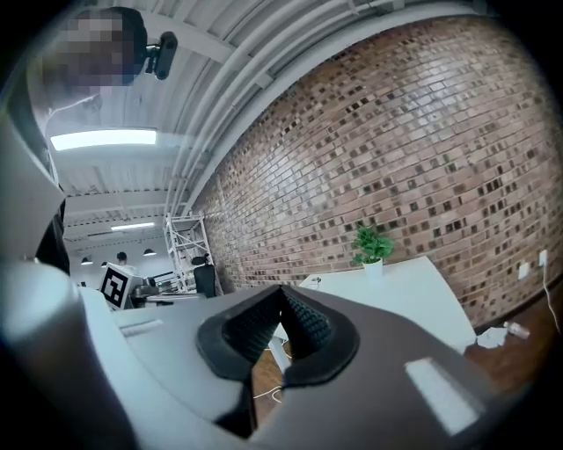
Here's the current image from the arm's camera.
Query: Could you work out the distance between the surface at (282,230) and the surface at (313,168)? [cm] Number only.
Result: 56.5
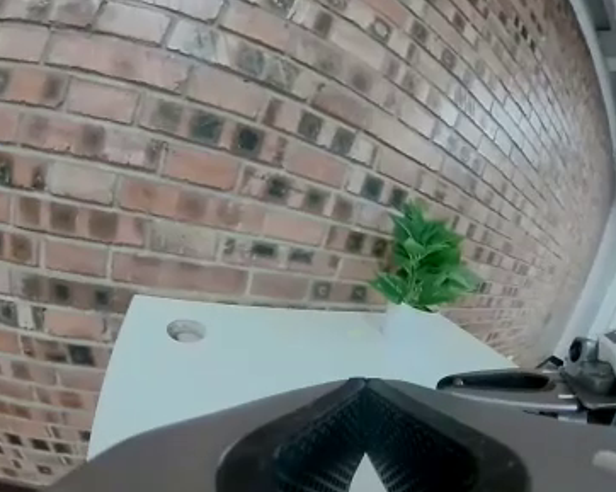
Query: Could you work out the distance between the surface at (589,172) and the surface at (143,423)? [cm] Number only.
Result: 227.7
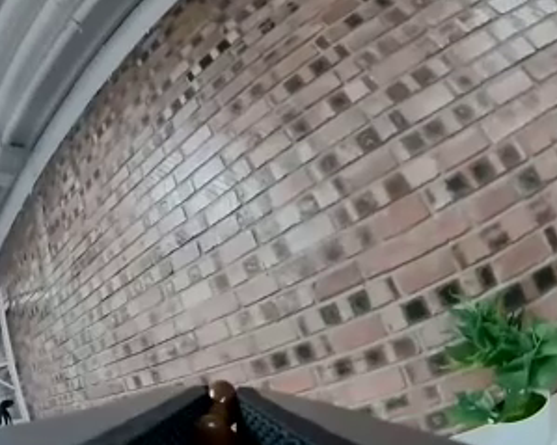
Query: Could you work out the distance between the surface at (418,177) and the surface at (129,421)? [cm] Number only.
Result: 63.0
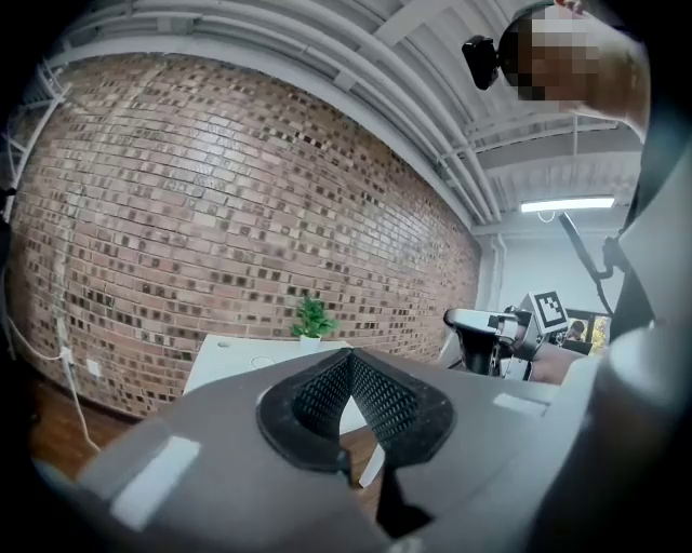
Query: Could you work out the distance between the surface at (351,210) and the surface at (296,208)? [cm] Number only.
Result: 36.9
